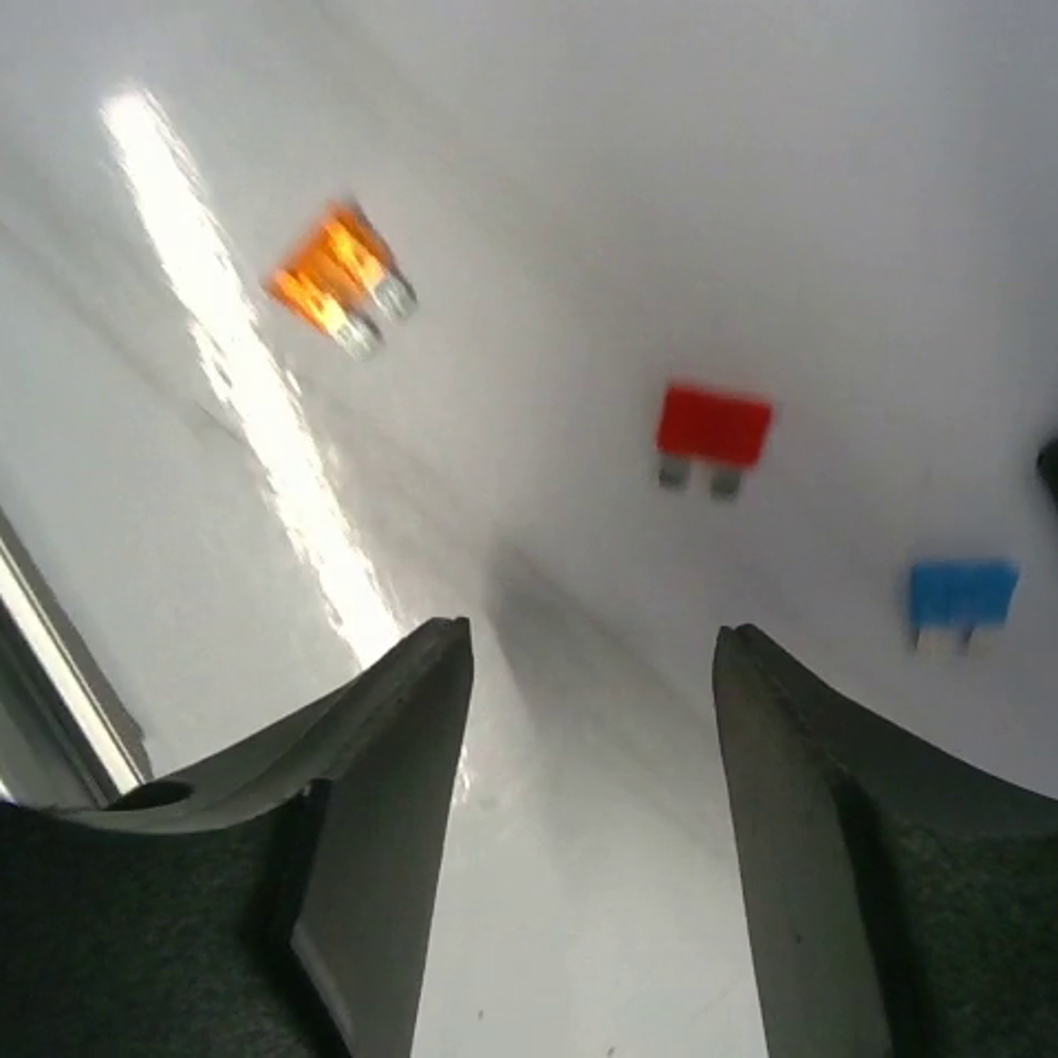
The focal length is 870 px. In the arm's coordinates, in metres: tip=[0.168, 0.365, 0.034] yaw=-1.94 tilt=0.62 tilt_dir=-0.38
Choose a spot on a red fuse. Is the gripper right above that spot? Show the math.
Red fuse: pixel (717, 428)
Going straight down, the gripper lands at: (578, 605)
Offset right in the picture ≈ 0.025 m
Offset up in the picture ≈ 0.034 m
Picture right, in the arm's axes = (cos(yaw), sin(yaw)) = (cos(-1.94), sin(-1.94)) = (-0.361, -0.933)
Picture up, in the arm's axes = (-sin(yaw), cos(yaw)) = (0.933, -0.361)
Move = offset right * picture right + offset up * picture up = 0.025 * (-0.361, -0.933) + 0.034 * (0.933, -0.361) = (0.023, -0.036) m
Goal = tip + move = (0.168, 0.365) + (0.023, -0.036) = (0.191, 0.329) m
Length of the move = sqrt(0.023^2 + (-0.036)^2) = 0.043 m
Lined up (within 0.02 m)? 0.043 >= 0.02, so no
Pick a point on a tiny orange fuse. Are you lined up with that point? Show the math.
Tiny orange fuse: pixel (340, 281)
Going straight down, the gripper lands at: (578, 605)
Offset right in the picture ≈ -0.040 m
Offset up in the picture ≈ 0.060 m
Picture right, in the arm's axes = (cos(yaw), sin(yaw)) = (cos(-1.94), sin(-1.94)) = (-0.361, -0.933)
Picture up, in the arm's axes = (-sin(yaw), cos(yaw)) = (0.933, -0.361)
Move = offset right * picture right + offset up * picture up = -0.040 * (-0.361, -0.933) + 0.060 * (0.933, -0.361) = (0.070, 0.016) m
Goal = tip + move = (0.168, 0.365) + (0.070, 0.016) = (0.238, 0.381) m
Length of the move = sqrt(0.070^2 + 0.016^2) = 0.072 m
Lined up (within 0.02 m)? 0.072 >= 0.02, so no
